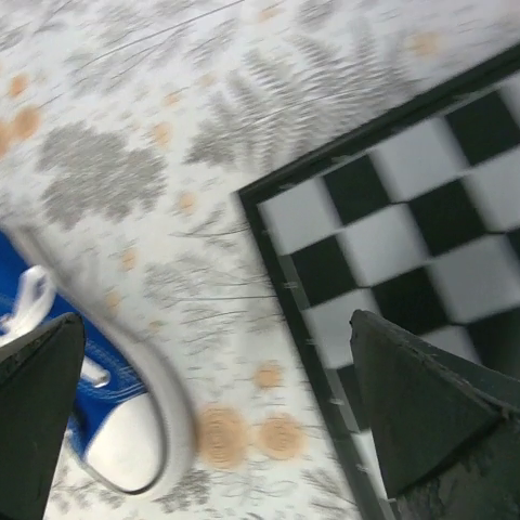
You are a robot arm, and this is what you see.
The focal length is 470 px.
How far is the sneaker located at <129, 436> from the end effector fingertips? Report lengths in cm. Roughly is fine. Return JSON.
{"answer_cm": 18}
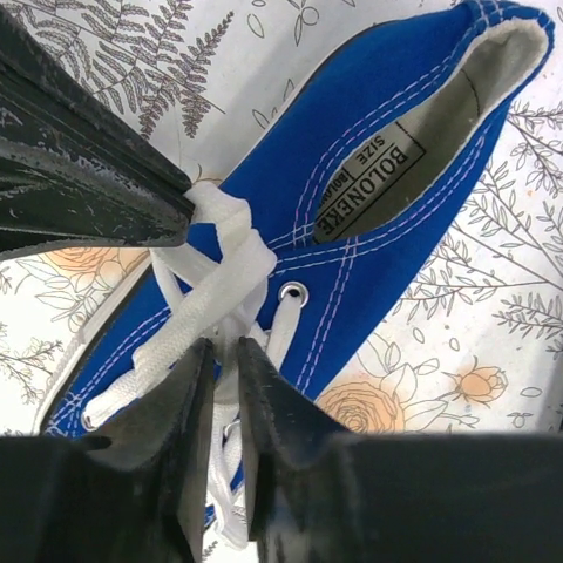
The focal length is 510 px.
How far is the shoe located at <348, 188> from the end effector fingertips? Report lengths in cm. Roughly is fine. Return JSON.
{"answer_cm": 8}
